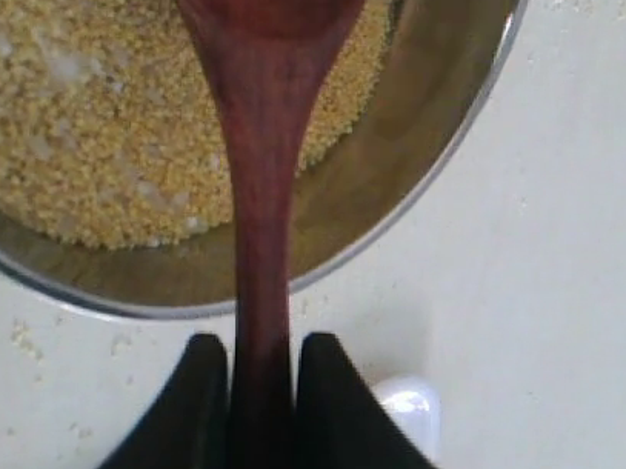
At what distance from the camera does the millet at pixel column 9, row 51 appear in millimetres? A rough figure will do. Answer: 114mm
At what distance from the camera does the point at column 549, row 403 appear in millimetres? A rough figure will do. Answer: 409mm
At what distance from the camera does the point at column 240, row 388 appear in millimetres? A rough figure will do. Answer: 104mm
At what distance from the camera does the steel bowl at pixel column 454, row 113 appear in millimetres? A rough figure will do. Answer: 172mm
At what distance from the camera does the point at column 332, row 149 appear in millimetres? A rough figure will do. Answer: 179mm
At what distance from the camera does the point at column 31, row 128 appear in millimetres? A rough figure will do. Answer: 123mm
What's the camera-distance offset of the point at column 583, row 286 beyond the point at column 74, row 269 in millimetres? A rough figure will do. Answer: 255mm
